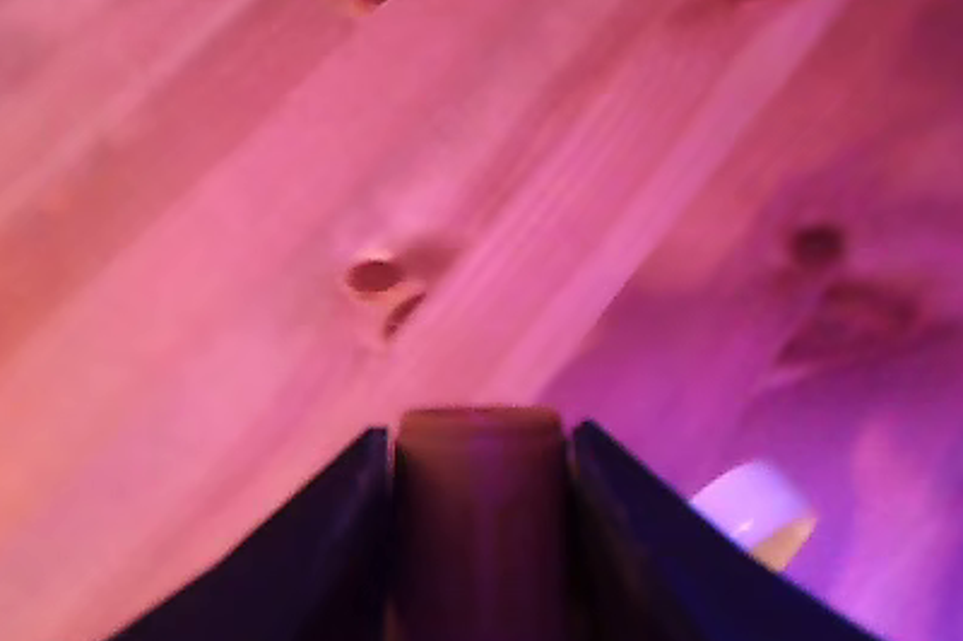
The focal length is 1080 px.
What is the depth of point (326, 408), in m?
0.308
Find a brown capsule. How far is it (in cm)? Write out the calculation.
Position in the image: (480, 557)
Edge pixels: (393, 574), (569, 574)
Size in pixels = 569 − 393 = 176 px
True size ≈ 1.8 cm
Depth = focal length × true size / size in pixels = 1080 × 1.8 / 176 = 11.0 cm
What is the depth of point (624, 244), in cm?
32.2
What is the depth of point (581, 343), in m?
0.307
